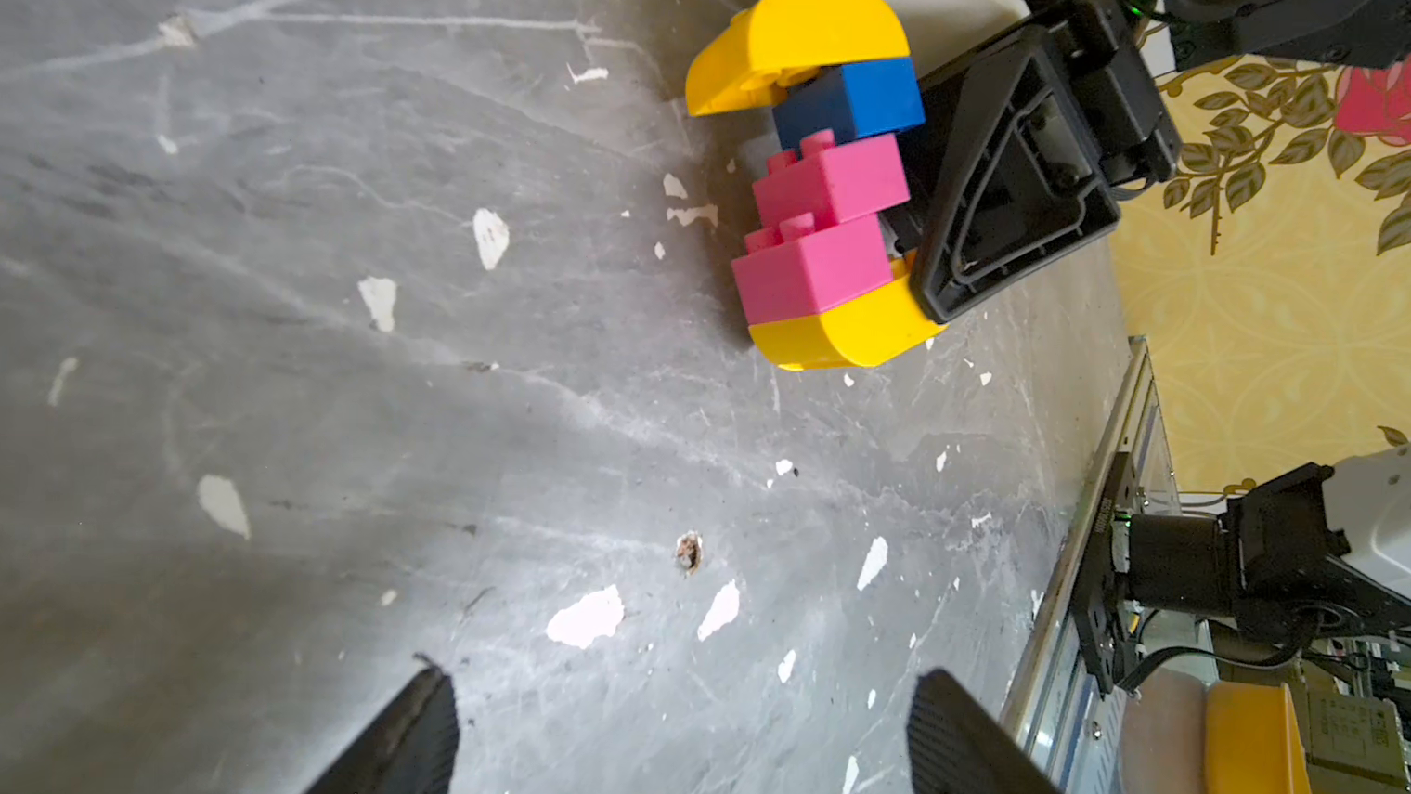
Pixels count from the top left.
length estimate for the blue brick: 44 millimetres.
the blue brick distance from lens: 171 millimetres.
